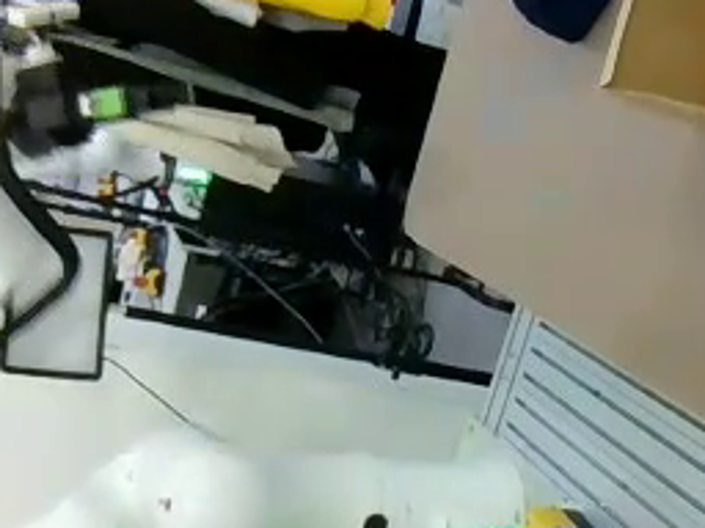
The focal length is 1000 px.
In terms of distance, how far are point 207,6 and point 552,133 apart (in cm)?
125.8

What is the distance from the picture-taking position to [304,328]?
3426mm

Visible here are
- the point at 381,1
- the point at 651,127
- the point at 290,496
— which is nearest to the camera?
the point at 651,127

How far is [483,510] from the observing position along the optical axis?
3.246ft

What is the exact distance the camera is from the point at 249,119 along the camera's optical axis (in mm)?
2135

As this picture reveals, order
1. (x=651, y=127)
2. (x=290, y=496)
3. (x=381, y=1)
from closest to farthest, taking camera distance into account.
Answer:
(x=651, y=127) → (x=290, y=496) → (x=381, y=1)

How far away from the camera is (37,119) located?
36.73 inches

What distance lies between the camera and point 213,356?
4.181 ft

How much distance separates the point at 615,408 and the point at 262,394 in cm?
53.1

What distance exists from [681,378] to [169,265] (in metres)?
2.81

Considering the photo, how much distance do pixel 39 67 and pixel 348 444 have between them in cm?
65.7

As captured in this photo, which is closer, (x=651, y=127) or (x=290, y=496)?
(x=651, y=127)

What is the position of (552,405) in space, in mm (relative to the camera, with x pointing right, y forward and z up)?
(205, 1008, -146)

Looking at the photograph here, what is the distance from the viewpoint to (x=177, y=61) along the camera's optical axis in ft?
6.56

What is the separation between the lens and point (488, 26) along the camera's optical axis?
3.386 ft

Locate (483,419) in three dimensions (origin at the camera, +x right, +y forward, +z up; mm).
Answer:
(148, 1124, -177)

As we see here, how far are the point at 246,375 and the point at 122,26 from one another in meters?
0.97

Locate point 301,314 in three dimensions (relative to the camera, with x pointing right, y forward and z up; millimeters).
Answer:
(-177, 3440, -173)

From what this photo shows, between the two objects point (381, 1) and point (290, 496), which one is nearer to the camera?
point (290, 496)

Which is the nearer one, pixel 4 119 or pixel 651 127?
pixel 651 127

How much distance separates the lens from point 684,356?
641 millimetres

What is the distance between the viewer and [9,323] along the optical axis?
3.589ft

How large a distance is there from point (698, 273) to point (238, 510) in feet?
1.52
